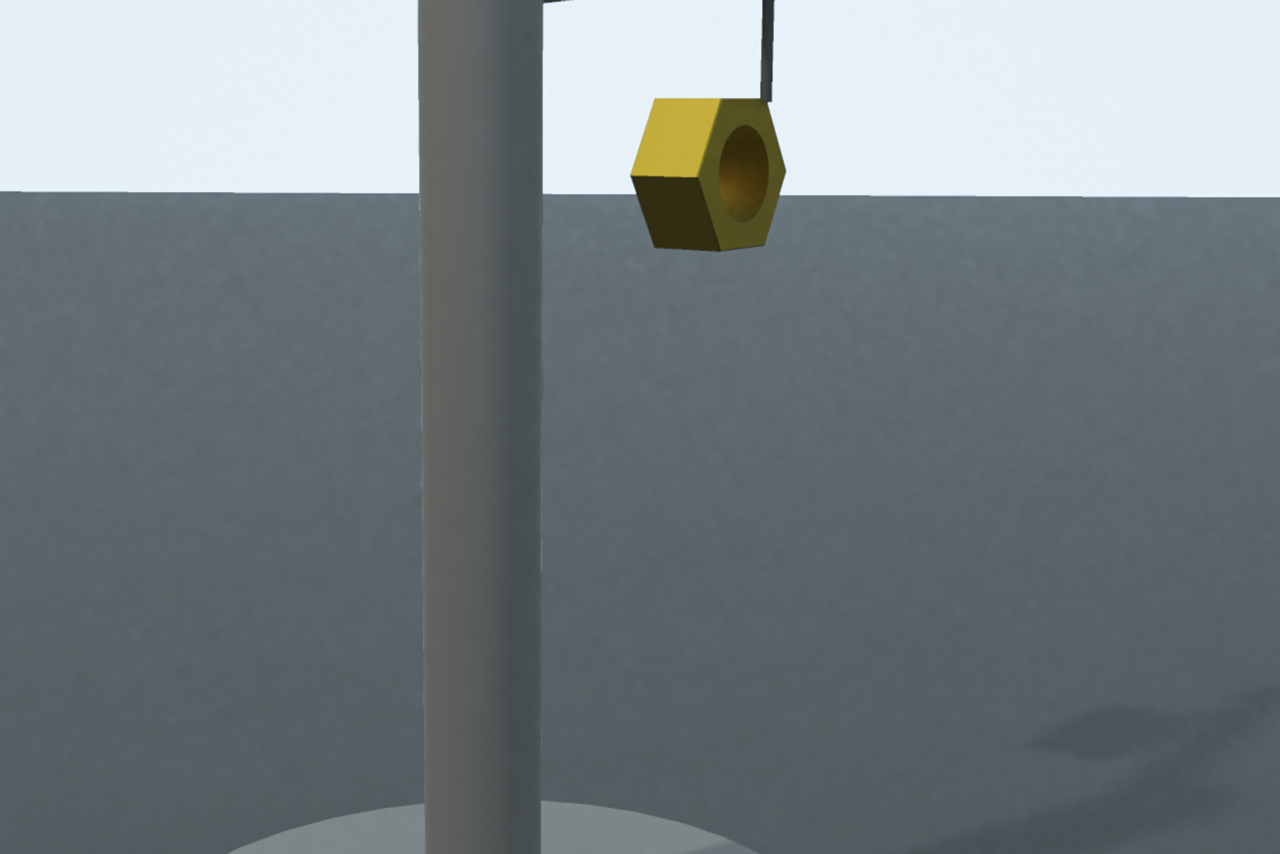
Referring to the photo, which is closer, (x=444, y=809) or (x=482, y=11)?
(x=482, y=11)

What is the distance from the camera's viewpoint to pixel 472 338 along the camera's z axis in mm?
295

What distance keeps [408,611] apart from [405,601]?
0.043 ft

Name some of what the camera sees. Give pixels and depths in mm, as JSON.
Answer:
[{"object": "nut", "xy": [691, 173], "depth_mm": 356}]

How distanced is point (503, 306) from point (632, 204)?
12.024ft

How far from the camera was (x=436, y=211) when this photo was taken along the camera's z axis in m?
0.294

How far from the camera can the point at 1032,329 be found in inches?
58.42

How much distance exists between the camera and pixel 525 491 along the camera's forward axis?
0.303 m

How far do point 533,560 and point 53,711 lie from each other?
9.40 inches

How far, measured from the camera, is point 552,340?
136.4cm

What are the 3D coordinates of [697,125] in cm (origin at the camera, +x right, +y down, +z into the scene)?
(1.2, -6.3, 36.0)

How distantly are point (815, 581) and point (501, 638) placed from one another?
0.347 metres

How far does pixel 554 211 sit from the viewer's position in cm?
354.0

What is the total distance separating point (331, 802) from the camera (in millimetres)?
424

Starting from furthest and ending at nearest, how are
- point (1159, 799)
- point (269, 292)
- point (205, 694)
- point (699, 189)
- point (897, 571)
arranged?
point (269, 292), point (897, 571), point (205, 694), point (1159, 799), point (699, 189)

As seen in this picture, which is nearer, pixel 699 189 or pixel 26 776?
pixel 699 189

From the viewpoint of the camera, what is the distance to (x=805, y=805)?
42.6cm

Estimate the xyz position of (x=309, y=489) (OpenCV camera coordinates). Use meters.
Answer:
(-0.151, 0.029, 0.791)
